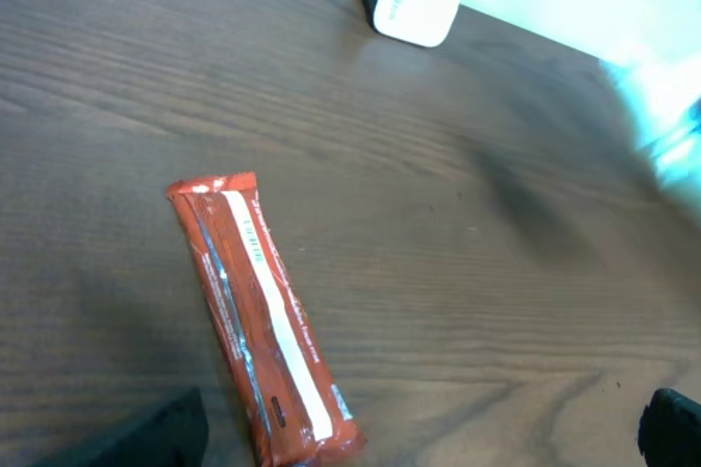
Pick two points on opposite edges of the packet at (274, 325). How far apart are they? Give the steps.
True size ≈ 4.3 cm
Endpoints: (221, 343), (305, 315)
Size in pixels = √((305 − 221)² + (343 − 315)²) = 89 px
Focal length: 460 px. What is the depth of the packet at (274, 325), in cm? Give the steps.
Depth = focal length × true size / size in pixels = 460 × 4.3 / 89 = 22.2 cm
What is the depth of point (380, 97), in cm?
41.4
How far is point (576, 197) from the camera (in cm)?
47.5
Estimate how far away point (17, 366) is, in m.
0.188
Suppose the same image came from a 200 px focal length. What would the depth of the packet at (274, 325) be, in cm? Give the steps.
Depth = focal length × true size / size in pixels = 200 × 4.3 / 89 = 9.7 cm
